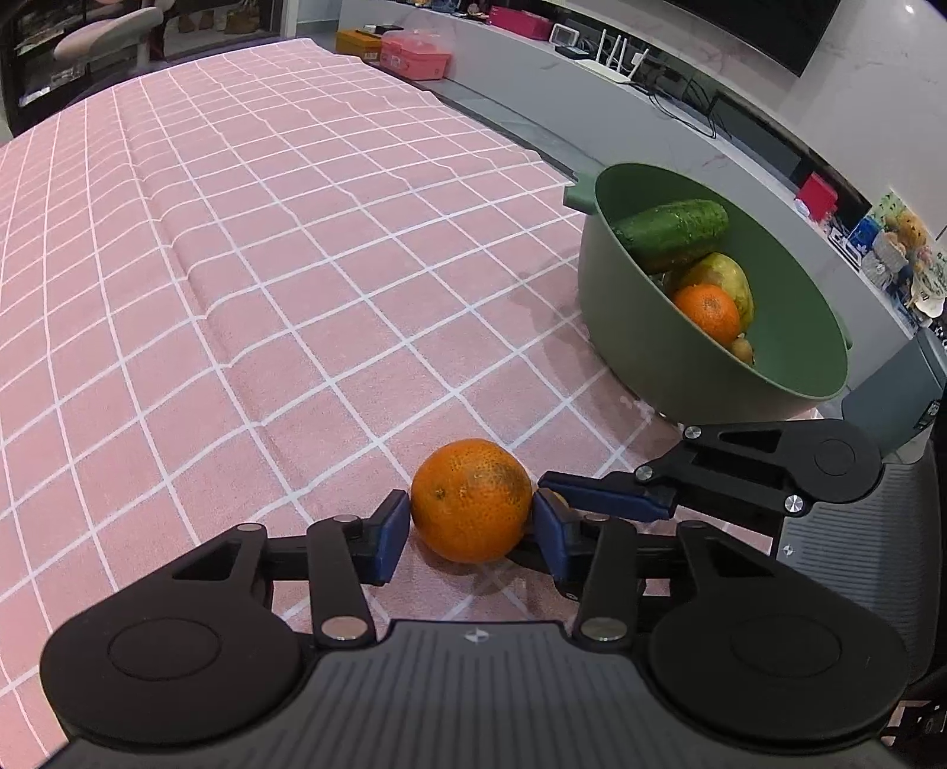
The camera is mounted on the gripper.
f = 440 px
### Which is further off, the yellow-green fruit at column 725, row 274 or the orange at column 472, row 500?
yellow-green fruit

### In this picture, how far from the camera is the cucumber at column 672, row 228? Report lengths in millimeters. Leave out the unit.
206

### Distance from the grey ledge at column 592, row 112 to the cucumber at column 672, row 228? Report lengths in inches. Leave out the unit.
57.4

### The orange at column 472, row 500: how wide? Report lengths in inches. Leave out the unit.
1.6

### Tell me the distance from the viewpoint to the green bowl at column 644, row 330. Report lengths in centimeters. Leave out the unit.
19.6

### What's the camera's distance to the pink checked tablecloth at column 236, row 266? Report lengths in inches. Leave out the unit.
8.9

